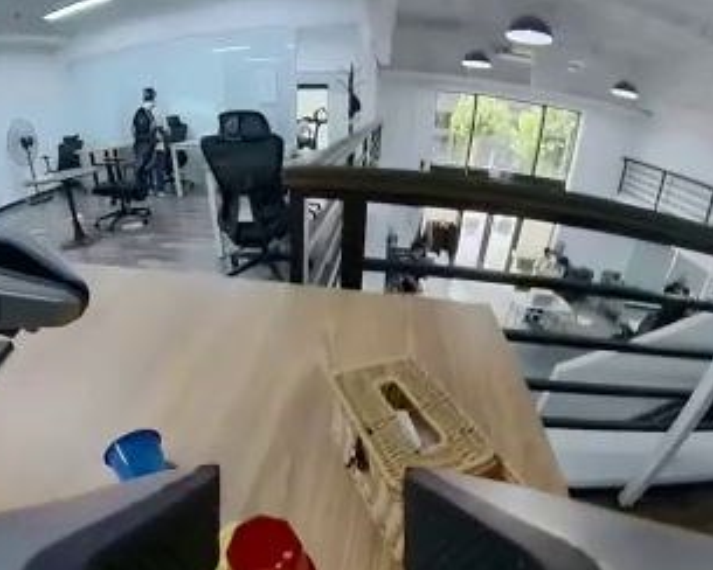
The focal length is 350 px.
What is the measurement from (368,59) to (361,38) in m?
0.341

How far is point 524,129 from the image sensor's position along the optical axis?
244.65 inches

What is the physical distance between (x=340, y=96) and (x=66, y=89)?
16.503 feet

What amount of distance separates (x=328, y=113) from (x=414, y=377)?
17.646 ft

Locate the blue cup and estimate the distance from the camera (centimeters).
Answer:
(136,454), 32.9 centimeters

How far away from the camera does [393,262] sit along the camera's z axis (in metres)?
0.952

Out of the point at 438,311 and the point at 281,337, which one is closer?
the point at 281,337

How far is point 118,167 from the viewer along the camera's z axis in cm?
354.2

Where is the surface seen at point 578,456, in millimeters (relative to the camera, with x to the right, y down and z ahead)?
(867, 643, 1177)

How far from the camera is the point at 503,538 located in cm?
5.8

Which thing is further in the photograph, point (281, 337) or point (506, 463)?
point (281, 337)

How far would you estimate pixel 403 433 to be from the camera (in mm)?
362

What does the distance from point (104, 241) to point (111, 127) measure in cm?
332.5

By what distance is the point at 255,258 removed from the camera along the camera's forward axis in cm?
256.8

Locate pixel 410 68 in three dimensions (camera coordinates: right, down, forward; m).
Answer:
(1.049, -3.960, 5.993)

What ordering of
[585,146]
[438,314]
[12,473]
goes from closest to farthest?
[12,473], [438,314], [585,146]

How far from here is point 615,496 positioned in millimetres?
1114

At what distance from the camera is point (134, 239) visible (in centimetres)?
325.9
